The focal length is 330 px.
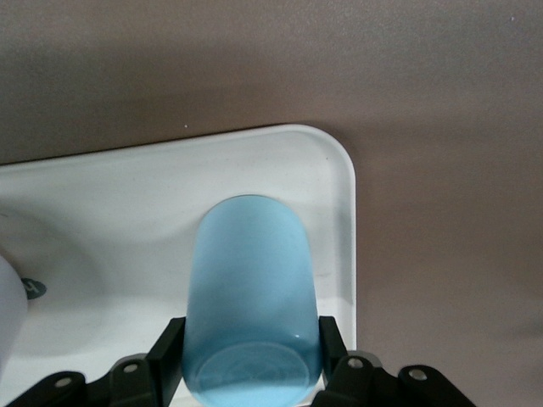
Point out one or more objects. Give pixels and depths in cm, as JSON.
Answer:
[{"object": "light blue cup", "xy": [251, 301], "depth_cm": 13.0}, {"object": "tray", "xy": [170, 186], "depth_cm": 17.7}]

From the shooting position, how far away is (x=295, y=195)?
0.186 meters

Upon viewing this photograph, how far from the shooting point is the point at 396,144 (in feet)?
0.593

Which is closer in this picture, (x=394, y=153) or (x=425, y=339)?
(x=394, y=153)

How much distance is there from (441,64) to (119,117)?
6.39 inches

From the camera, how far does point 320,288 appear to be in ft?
0.717

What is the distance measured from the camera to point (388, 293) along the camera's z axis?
230 millimetres

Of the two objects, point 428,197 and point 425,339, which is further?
point 425,339

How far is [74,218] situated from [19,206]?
0.088ft

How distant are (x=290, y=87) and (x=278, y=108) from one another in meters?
0.012

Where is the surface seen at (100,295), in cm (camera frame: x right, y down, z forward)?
(-10.8, 5.5, 20.4)

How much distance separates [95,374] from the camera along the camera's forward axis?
0.234 meters

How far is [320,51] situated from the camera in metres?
0.156

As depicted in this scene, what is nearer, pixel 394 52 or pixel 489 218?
pixel 394 52

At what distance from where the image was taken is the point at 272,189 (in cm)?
18.3

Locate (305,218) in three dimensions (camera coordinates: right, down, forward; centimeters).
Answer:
(1.8, 0.7, 19.3)

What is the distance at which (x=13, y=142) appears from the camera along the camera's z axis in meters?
0.160

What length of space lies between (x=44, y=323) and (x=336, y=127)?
0.218 m
